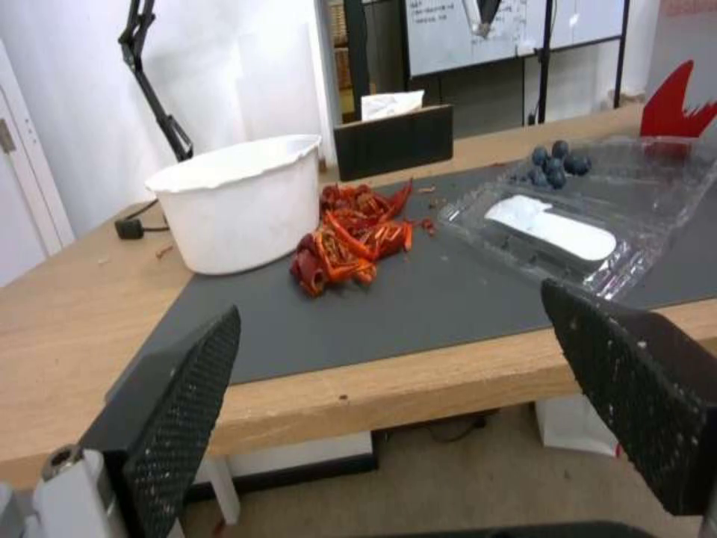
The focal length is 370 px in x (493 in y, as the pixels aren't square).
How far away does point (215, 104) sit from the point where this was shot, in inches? It's 32.0 inches away.
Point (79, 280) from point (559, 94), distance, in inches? The distance is about 121.5 inches.
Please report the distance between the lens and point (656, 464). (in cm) 7.5 centimetres, roughly.
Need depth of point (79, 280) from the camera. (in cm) 51.7 centimetres, roughly.
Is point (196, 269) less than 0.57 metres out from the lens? Yes
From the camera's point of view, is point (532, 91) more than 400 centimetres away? No
